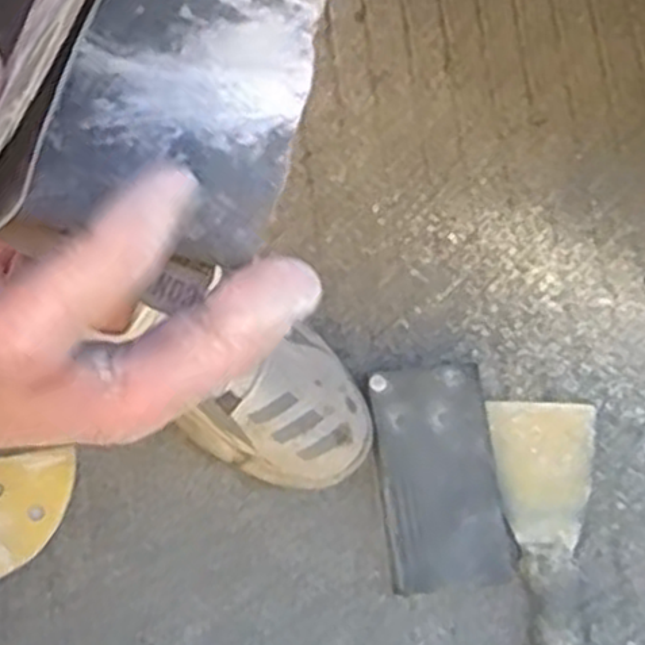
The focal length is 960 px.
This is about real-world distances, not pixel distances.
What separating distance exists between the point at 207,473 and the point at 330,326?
12.0 centimetres

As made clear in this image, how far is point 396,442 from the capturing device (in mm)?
579

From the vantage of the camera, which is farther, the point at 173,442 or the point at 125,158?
the point at 173,442

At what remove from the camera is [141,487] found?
0.573 metres

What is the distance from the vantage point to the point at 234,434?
54.1cm

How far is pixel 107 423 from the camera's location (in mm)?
197

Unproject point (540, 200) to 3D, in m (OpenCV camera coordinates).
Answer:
(0.140, -0.079, 0.648)

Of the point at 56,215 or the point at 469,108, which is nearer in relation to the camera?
the point at 56,215

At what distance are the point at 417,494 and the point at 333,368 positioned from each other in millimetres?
88

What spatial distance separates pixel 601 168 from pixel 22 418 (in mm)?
534

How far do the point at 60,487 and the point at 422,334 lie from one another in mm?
244

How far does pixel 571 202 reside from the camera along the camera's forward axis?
2.135 ft

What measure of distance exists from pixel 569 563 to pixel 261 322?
440mm

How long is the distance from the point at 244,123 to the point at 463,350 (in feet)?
1.424

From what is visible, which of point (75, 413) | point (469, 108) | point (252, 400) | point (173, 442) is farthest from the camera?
point (469, 108)

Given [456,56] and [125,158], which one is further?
[456,56]

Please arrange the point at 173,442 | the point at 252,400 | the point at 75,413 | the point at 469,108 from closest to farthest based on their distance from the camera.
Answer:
the point at 75,413 → the point at 252,400 → the point at 173,442 → the point at 469,108

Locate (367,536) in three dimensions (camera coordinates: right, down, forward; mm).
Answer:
(26, 128, 583)

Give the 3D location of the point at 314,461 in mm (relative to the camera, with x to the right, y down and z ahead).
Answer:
(-5, 79, 547)

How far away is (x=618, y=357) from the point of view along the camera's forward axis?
633mm

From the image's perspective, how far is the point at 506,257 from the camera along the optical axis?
637 mm

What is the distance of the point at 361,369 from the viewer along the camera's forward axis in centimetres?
60.5

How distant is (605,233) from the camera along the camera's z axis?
0.649 m
